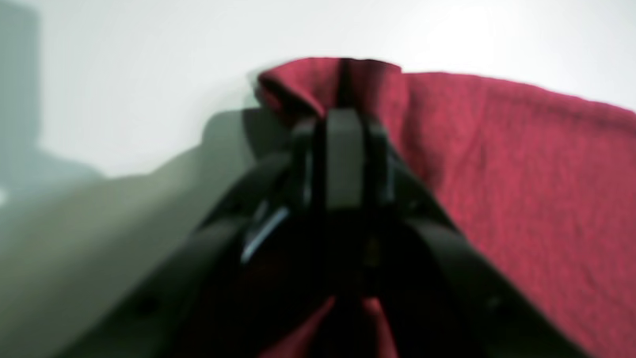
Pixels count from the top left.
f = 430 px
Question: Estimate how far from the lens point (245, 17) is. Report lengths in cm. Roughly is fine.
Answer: 13 cm

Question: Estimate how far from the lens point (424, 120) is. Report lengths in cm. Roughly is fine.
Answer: 14 cm

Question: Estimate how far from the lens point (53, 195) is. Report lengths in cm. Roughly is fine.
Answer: 10 cm

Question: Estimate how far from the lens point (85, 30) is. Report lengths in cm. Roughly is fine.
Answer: 11 cm

